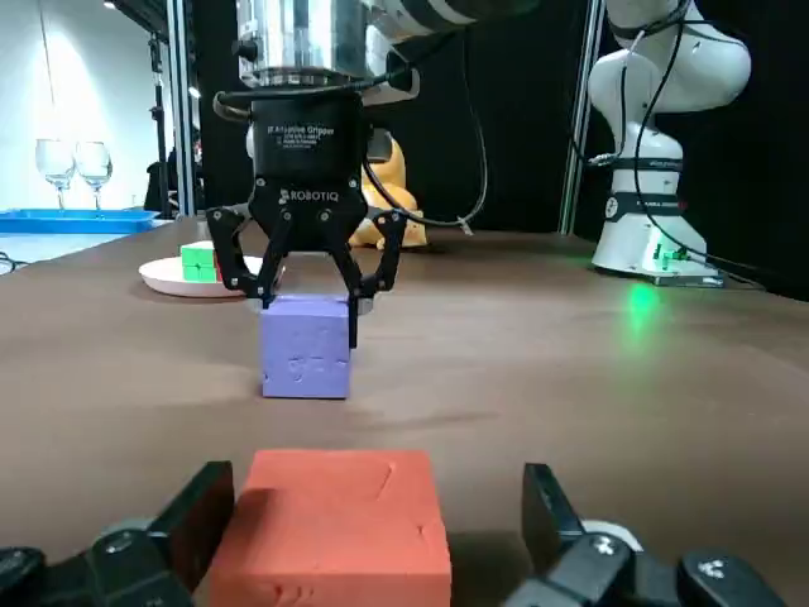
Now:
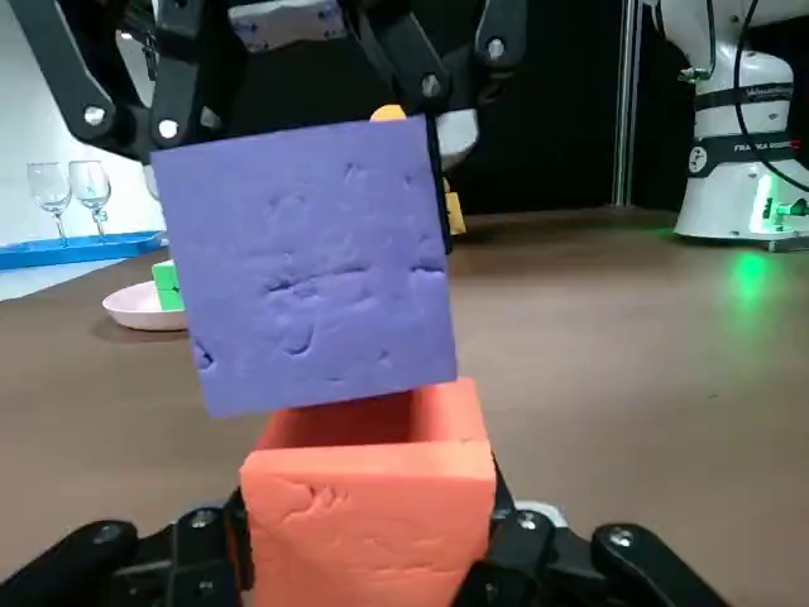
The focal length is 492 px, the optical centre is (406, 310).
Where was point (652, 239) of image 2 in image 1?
[576, 266]
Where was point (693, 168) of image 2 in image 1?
[608, 214]
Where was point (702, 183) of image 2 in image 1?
[613, 227]
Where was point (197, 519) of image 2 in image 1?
on the gripper
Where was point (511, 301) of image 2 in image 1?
[451, 300]
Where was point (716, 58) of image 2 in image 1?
[626, 135]
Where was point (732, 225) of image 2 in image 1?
[631, 262]
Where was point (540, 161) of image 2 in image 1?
[499, 188]
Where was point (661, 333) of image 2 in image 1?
[546, 329]
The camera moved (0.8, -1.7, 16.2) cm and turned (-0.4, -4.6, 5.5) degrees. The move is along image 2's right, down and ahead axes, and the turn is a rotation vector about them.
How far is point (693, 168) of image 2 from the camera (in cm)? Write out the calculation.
In image 1: (608, 214)
Lens distortion: small
Without the rotation = (608, 214) rotated by (0.4, 4.6, -5.5) degrees = (645, 185)
Shift in x = 645 - 693 = -48 px
Pixels from centre = 645 - 406 = 239 px
Depth = (focal length · move right - pixels from centre · move ahead) / shift = (492 · 0.8 - 239 · 16.2) / (-48) = (393.6 - 3871.8) / (-48) = -3478.2 / (-48) = 72.5 cm
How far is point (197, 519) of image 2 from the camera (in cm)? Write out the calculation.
In image 1: it moves with the camera, so can't triangulate
Depth by eye ≈ 10.4 cm
